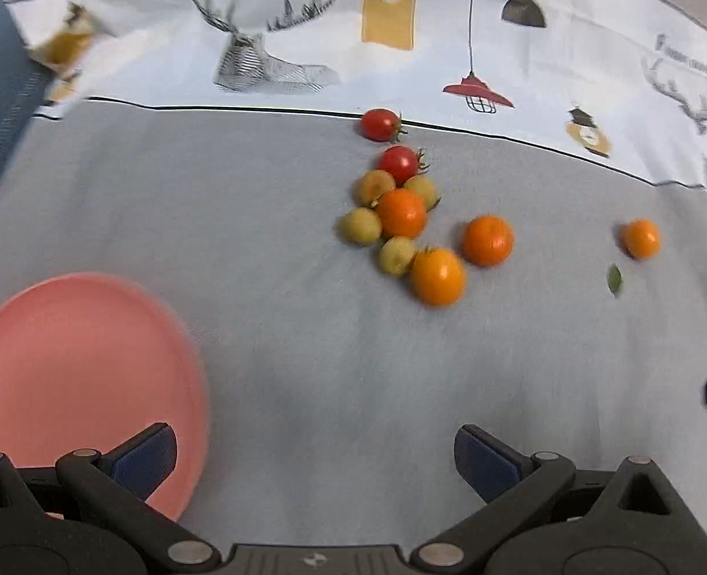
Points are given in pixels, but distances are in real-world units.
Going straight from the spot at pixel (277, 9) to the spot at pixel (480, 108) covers 25 cm.
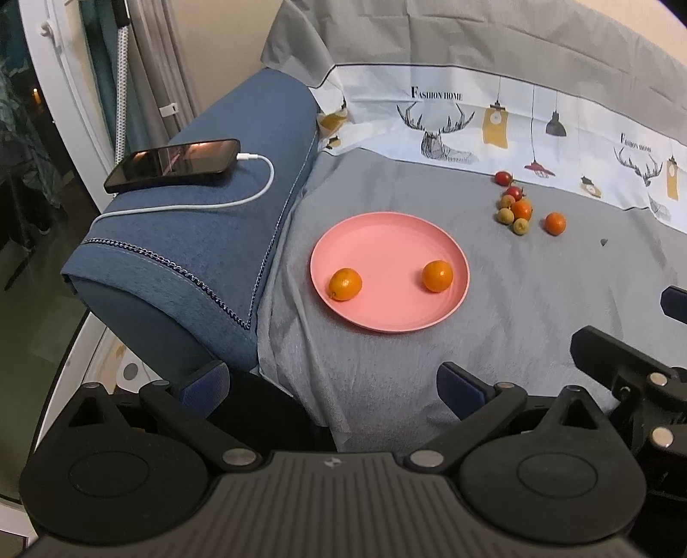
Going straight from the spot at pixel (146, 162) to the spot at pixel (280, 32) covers 51 cm.
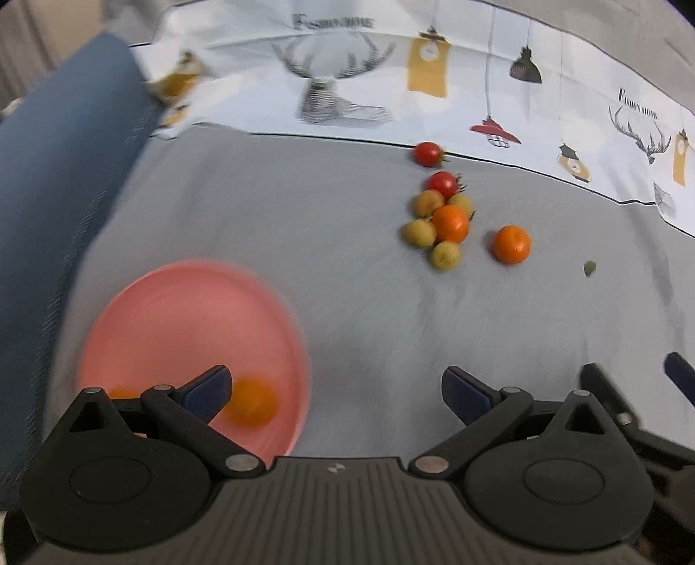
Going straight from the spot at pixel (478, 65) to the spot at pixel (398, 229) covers 34 cm.
